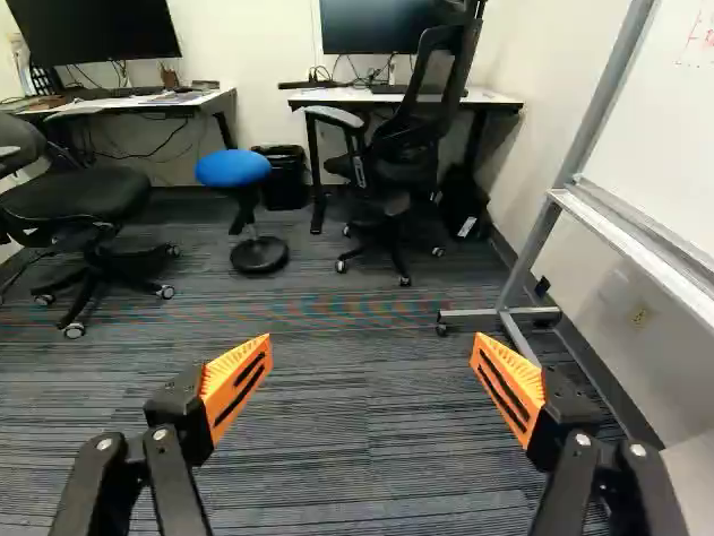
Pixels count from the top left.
camera-nearest of the black bin at (x=285, y=178) and the black office chair at (x=418, y=145): The black office chair
the blue-topped stool at (x=234, y=169) z distance from camera: 1.2 m
the spot at pixel (x=556, y=113) depth value: 1.2 m
Distance (the blue-topped stool at (x=234, y=169), the spot at pixel (x=285, y=189)): 0.9 m
depth at the spot at pixel (x=190, y=44): 1.7 m
the black office chair at (x=418, y=145)–the black bin at (x=285, y=178) distance: 1.2 m
the spot at pixel (x=530, y=95) depth from viewpoint: 1.4 m
the spot at pixel (x=285, y=189) range from camera: 2.0 m
